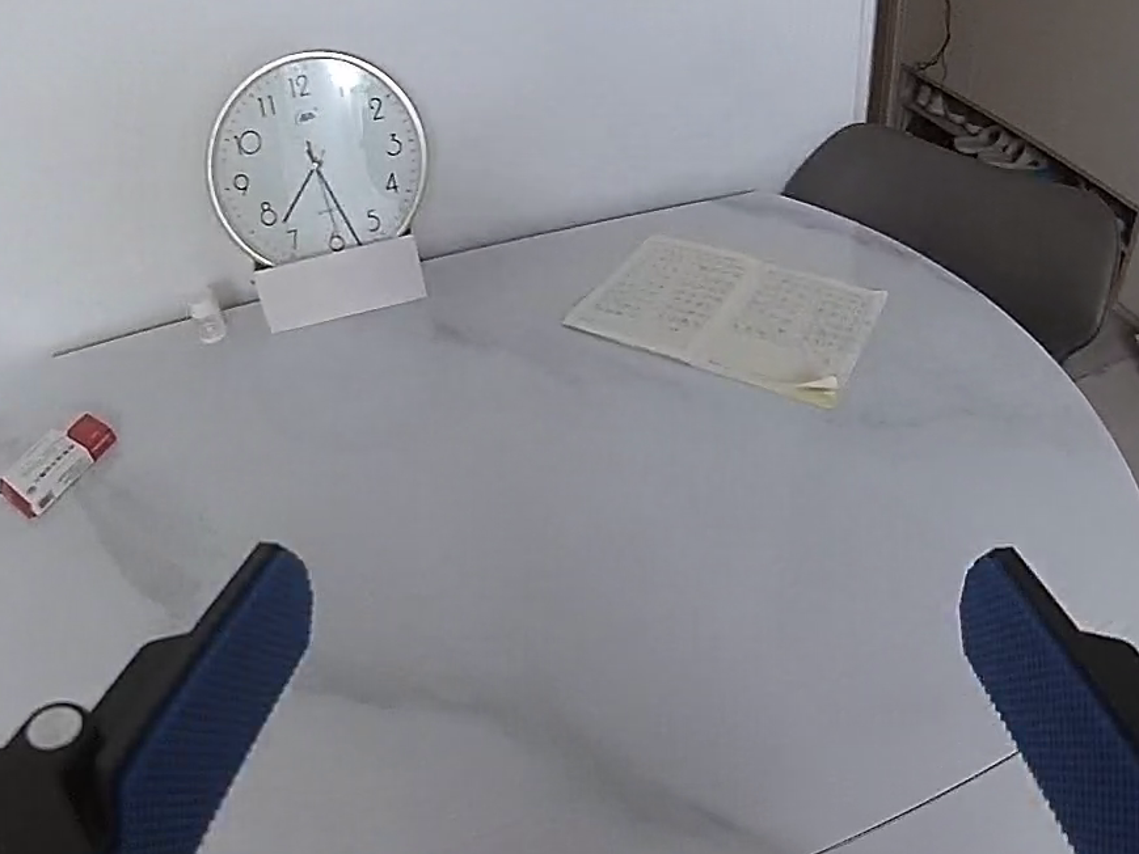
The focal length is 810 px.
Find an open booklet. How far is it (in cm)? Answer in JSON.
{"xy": [729, 318], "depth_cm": 86.4}
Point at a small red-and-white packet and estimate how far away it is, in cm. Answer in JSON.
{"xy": [57, 465], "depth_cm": 68.6}
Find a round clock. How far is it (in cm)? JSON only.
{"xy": [319, 155], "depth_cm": 83.8}
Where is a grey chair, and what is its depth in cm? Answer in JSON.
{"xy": [965, 236], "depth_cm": 96.4}
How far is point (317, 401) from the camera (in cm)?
78.5
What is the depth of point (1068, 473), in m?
0.66
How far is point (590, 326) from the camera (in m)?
0.86
